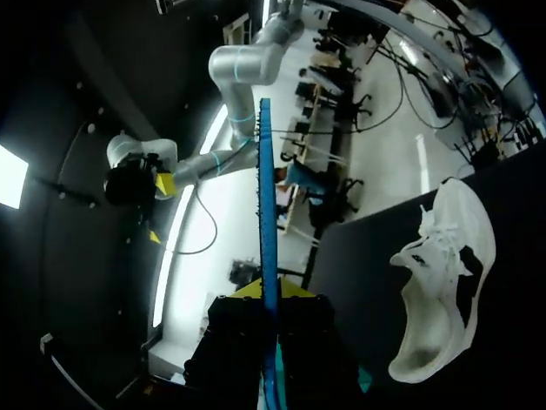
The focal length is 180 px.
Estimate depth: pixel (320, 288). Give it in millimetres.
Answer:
Roughly 709 mm.
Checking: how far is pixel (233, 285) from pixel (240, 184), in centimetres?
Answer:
Close to 184.3 cm.
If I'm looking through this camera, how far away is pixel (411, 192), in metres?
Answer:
Approximately 1.168 m.
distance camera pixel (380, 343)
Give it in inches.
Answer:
9.9 in.
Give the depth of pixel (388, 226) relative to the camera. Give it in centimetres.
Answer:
Approximately 39.9 cm.
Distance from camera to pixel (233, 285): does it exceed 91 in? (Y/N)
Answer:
Y
